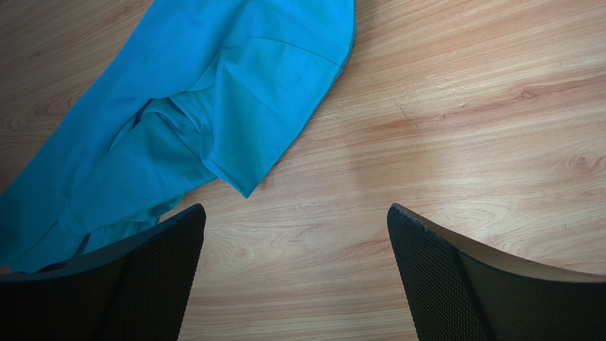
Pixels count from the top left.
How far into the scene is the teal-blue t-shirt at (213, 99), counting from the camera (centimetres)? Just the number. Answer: 27.7
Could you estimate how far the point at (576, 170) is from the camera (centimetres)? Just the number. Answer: 20.7
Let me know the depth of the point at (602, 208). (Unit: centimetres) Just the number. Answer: 20.4
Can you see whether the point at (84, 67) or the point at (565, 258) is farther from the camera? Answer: point at (84, 67)
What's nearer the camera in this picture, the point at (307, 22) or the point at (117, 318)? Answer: point at (117, 318)
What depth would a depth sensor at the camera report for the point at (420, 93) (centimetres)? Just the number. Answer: 23.5
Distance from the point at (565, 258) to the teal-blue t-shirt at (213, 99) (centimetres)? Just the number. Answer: 30.0
